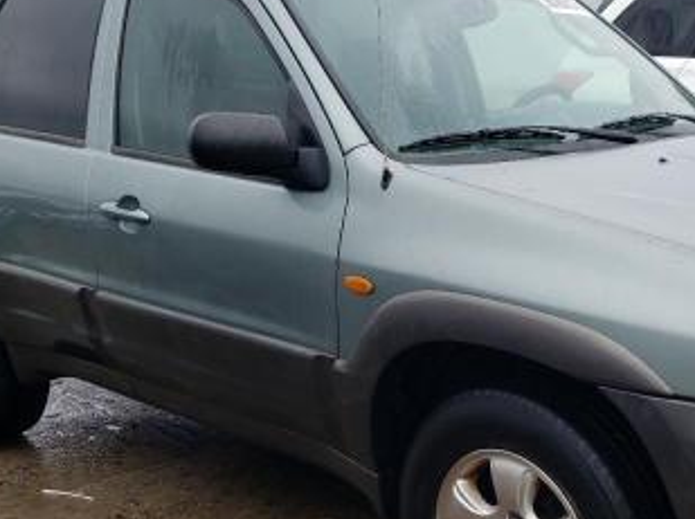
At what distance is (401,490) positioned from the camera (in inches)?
118

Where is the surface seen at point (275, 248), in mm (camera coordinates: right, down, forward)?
(-187, -28, 3199)

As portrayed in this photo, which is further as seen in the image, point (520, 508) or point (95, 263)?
point (95, 263)

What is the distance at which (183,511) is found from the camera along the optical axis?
416cm

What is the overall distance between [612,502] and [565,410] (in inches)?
9.3

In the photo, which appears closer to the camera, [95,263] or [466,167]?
[466,167]

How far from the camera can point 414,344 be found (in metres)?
2.79

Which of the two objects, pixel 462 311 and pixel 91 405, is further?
pixel 91 405

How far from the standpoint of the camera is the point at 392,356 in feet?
9.39

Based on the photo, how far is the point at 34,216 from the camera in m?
4.12

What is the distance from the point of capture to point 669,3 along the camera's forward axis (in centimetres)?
661

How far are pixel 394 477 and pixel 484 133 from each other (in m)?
0.95

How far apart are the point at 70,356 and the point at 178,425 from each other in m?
0.99

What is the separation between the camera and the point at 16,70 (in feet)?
14.3

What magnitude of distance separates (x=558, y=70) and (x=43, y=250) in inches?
70.8

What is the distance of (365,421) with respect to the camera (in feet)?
9.97

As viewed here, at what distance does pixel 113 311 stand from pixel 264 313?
0.75m

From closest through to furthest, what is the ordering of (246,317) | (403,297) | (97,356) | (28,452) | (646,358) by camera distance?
(646,358), (403,297), (246,317), (97,356), (28,452)

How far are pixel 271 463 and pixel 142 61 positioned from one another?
1.58 m

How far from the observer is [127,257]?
3.73 meters

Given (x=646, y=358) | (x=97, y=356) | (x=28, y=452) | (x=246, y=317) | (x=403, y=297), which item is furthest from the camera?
(x=28, y=452)

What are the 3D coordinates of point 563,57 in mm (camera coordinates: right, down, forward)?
(684, -642, 3773)

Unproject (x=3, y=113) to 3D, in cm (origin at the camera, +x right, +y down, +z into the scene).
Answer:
(-120, -51, 440)
